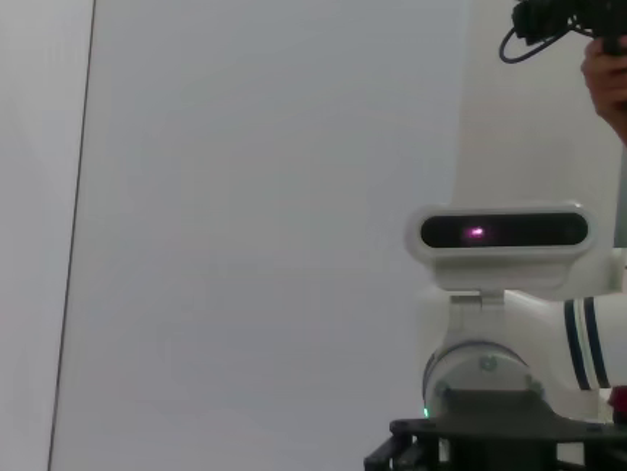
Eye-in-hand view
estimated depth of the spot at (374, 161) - 88.4 cm.
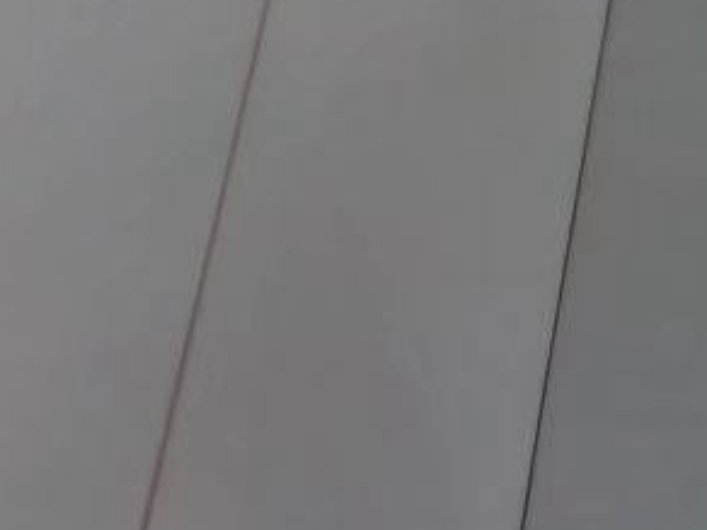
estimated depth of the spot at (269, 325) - 68.3 cm.
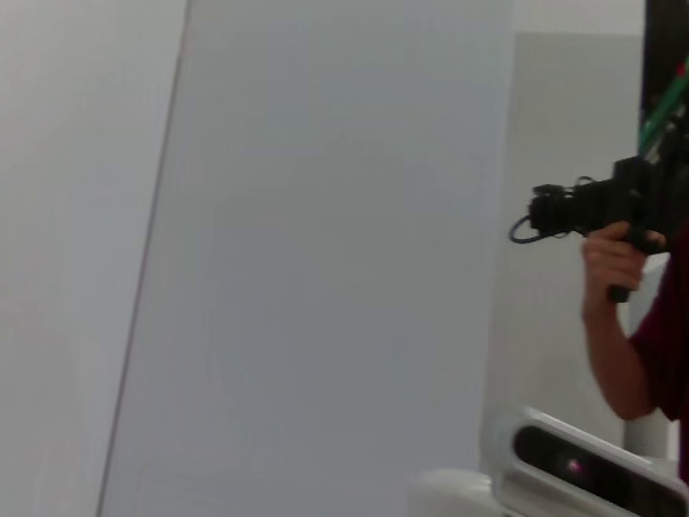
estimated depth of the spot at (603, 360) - 108.5 cm.
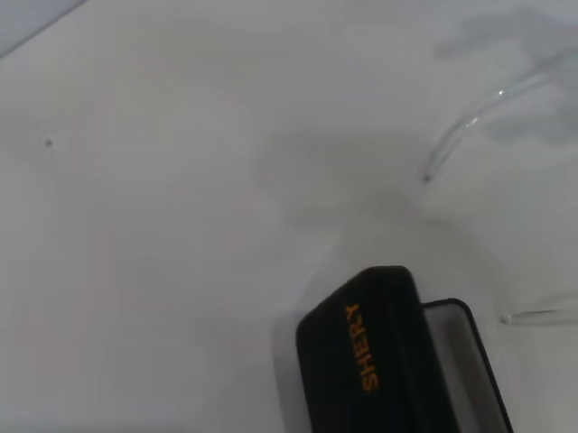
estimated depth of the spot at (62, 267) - 26.7 cm.
